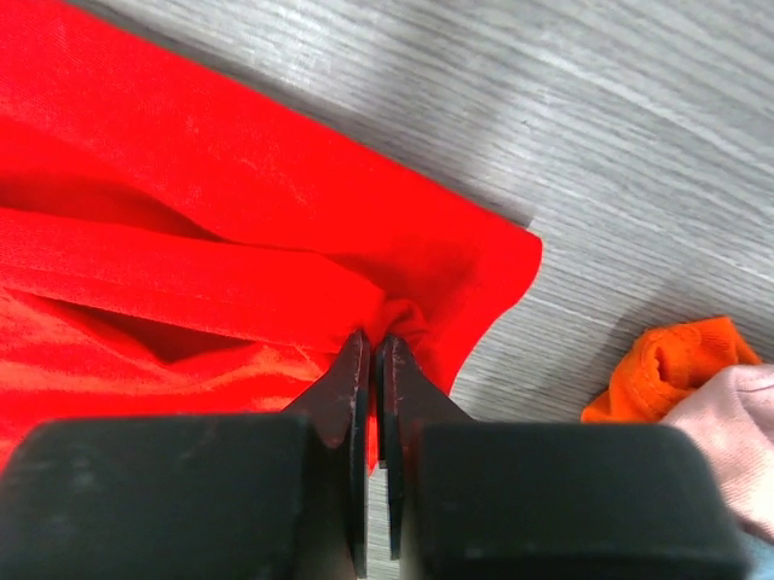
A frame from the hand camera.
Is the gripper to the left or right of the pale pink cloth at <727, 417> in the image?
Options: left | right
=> left
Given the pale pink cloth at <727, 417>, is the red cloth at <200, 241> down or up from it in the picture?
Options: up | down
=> up
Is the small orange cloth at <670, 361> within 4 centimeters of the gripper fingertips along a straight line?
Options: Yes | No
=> No
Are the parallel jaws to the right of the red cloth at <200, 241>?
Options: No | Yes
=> Yes
